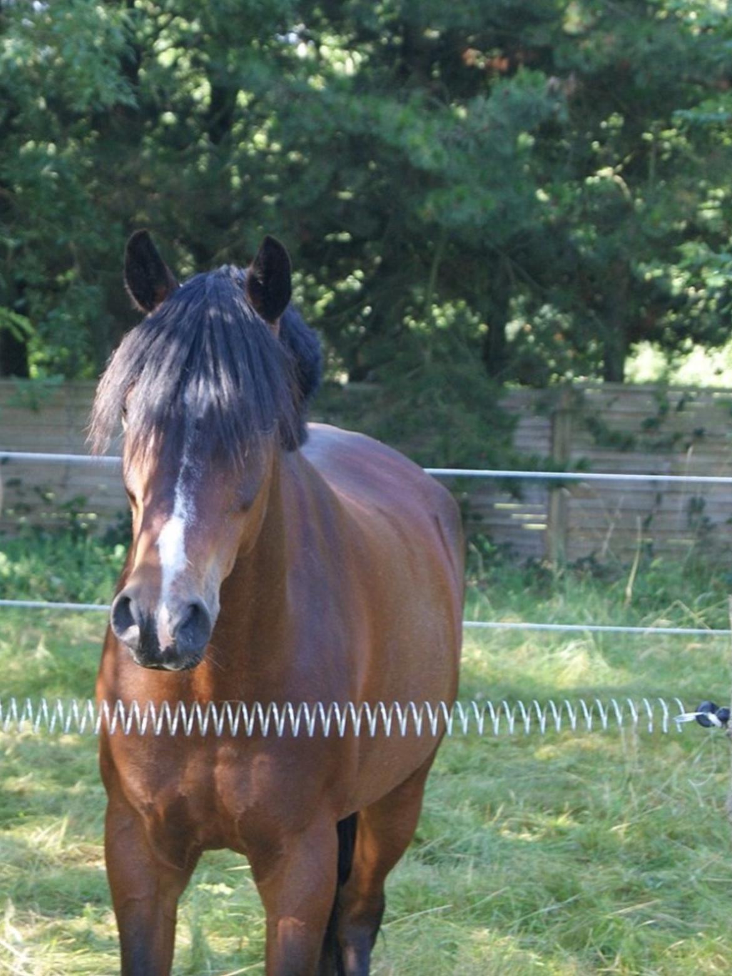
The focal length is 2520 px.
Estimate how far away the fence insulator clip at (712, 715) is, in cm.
505.9
